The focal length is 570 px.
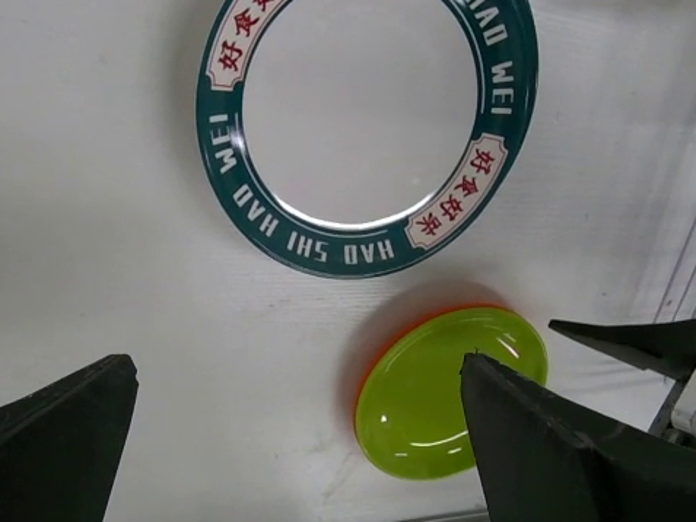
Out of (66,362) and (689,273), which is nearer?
(66,362)

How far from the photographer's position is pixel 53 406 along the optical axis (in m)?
0.100

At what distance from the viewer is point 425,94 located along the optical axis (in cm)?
31.8

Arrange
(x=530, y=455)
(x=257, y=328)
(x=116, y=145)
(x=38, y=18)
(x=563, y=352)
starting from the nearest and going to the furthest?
1. (x=530, y=455)
2. (x=38, y=18)
3. (x=116, y=145)
4. (x=257, y=328)
5. (x=563, y=352)

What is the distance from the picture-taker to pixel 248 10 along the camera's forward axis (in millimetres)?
260

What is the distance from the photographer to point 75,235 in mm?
297

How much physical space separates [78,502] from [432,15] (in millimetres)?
276

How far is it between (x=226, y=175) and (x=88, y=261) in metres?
0.095

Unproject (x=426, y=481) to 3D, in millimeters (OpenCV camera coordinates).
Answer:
(66, 184, 467)

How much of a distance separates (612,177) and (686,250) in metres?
0.109

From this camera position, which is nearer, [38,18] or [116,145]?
[38,18]

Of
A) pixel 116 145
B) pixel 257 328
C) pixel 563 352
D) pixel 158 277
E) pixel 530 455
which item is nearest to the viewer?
pixel 530 455

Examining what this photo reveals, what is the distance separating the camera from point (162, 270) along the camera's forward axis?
1.051 ft

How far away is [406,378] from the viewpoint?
40.2cm

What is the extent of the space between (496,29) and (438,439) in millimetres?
290

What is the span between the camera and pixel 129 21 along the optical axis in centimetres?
26.8

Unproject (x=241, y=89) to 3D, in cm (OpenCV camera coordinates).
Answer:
(-5.1, -8.2, 27.6)

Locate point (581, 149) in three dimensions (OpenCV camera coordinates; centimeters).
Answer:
(15.0, -7.1, 38.2)

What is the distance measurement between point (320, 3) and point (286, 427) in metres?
0.269

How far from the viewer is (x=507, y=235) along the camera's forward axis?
0.391 m

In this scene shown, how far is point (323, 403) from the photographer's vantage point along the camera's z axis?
39.7cm

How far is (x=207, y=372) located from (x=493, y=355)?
0.678 ft

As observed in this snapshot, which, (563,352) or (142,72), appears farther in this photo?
(563,352)
